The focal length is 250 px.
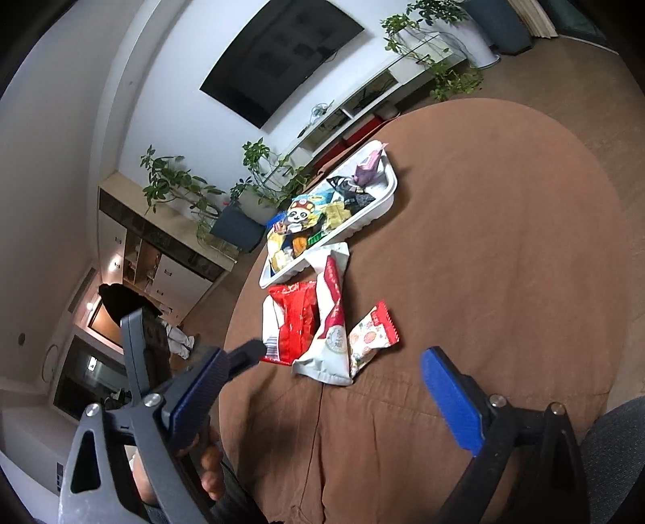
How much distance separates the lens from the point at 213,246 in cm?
279.2

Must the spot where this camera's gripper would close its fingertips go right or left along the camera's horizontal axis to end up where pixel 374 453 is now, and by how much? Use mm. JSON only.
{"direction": "right", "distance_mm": 36}

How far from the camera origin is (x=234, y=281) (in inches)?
101.66

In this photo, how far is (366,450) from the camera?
14.8 centimetres

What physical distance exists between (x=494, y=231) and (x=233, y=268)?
117.60 inches

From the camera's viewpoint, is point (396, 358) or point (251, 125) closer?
point (396, 358)

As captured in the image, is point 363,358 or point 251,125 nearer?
point 363,358

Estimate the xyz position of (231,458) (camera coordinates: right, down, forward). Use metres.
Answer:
(-0.127, 0.249, 0.258)

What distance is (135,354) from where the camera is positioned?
4.81 inches

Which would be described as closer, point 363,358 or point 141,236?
point 363,358

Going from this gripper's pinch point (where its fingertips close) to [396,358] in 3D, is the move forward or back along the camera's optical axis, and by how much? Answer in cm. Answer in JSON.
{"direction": "forward", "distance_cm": 5.0}

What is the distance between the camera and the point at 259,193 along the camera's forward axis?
211.9 cm

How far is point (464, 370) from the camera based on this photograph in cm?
13.2

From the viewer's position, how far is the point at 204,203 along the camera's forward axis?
2274 mm

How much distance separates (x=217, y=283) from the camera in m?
3.140

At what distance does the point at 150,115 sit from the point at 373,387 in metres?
2.858

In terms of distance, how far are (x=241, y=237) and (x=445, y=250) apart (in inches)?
96.97

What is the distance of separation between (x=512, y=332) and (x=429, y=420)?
0.077 m

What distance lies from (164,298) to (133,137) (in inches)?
107.51

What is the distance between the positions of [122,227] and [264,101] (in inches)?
98.64

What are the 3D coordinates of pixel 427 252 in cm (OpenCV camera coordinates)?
(9.4, -2.4, 20.7)

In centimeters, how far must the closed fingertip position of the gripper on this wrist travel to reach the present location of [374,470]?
10.5

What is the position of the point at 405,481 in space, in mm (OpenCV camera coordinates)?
(53, 131, 112)

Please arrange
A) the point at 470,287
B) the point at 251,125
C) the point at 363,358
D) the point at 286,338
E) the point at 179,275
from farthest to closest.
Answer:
the point at 179,275 → the point at 251,125 → the point at 286,338 → the point at 363,358 → the point at 470,287

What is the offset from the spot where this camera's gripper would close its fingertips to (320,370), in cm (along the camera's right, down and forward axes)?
(-0.4, 4.2, 7.3)

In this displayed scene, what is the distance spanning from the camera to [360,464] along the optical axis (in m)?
0.143

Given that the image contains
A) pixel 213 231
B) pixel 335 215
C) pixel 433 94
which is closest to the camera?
pixel 335 215
